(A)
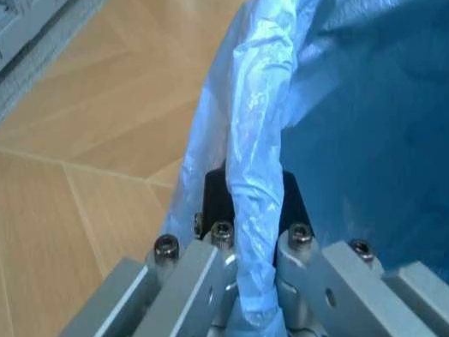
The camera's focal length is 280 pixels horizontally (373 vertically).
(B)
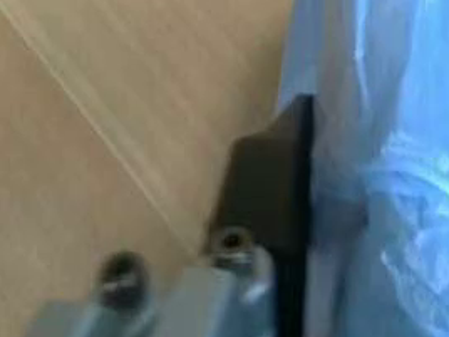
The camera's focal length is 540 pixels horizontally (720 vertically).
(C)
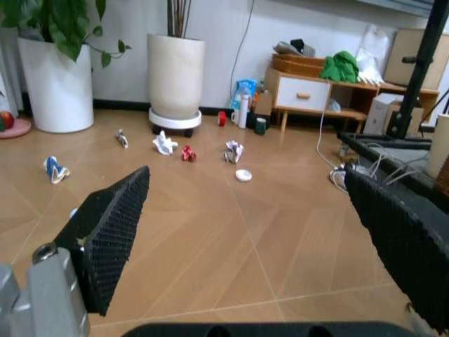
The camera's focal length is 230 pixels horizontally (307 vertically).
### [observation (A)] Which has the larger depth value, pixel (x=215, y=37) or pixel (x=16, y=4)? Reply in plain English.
Of pixel (x=215, y=37) and pixel (x=16, y=4), the camera is farther from pixel (x=215, y=37).

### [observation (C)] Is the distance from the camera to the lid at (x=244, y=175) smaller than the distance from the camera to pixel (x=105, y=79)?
yes

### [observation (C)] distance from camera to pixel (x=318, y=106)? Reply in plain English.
As far as I can tell, pixel (x=318, y=106) is 196.6 cm from the camera.

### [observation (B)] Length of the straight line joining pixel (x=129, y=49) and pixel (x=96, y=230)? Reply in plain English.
The actual distance between pixel (x=129, y=49) and pixel (x=96, y=230) is close to 8.1 cm.

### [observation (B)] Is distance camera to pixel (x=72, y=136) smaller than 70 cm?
yes

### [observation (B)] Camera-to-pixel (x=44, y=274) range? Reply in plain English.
Pixel (x=44, y=274) has a depth from the camera of 32.7 cm.

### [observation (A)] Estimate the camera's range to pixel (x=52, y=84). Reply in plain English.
In camera coordinates, pixel (x=52, y=84) has a depth of 73.0 cm.

